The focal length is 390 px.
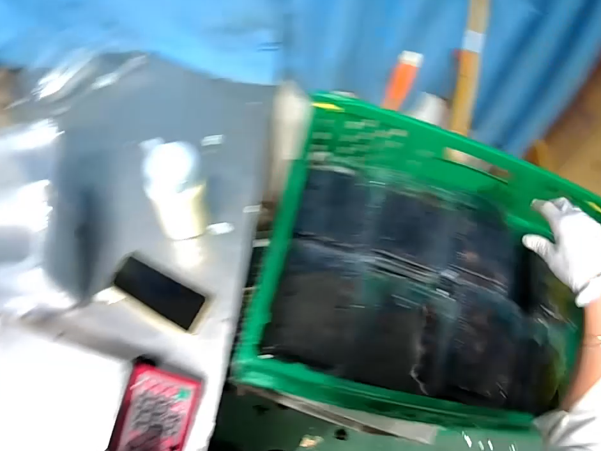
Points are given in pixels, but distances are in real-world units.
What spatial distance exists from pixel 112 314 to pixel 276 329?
0.273 m

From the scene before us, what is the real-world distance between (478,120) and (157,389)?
94.9cm

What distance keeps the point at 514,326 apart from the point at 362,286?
11.40 inches

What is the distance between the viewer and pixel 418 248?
59.5cm

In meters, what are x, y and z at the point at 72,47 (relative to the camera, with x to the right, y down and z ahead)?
(-0.569, -0.477, 0.825)

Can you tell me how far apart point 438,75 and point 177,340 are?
83.9cm

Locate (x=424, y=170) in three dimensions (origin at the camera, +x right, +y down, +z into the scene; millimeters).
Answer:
(225, -95, 676)

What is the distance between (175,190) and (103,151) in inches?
12.13

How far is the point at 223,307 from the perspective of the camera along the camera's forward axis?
1.921 ft

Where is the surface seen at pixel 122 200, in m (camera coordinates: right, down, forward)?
(-0.351, -0.051, 0.723)

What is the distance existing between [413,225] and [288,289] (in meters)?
0.231

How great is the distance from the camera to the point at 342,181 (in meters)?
0.650

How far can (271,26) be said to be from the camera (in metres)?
0.780

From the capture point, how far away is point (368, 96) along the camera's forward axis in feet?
3.031

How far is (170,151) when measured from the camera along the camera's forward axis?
489 millimetres

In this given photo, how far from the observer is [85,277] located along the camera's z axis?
1.848 feet

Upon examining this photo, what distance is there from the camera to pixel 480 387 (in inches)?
20.14

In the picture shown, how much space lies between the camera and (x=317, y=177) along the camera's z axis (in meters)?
0.649
